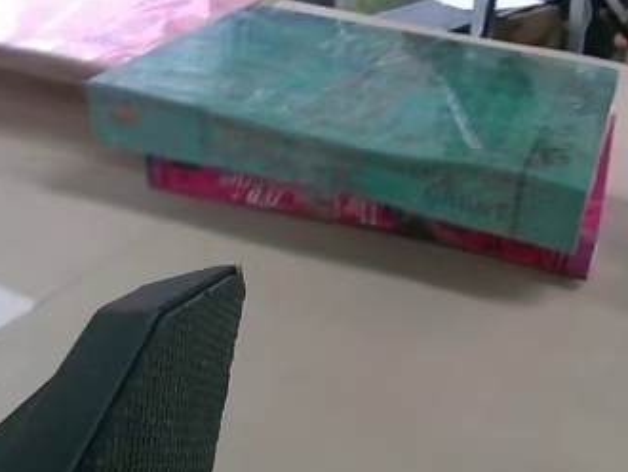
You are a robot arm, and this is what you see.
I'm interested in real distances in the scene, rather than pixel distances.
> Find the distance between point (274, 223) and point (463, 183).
Approximately 9.9 centimetres
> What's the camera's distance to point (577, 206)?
Approximately 29.4 centimetres
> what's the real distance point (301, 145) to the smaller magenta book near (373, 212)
Approximately 4.7 centimetres
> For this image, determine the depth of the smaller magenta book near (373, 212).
Approximately 35.0 centimetres
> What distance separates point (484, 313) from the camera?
Approximately 30.6 centimetres
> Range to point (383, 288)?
Approximately 32.1 centimetres
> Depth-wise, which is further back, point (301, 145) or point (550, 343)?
Point (301, 145)
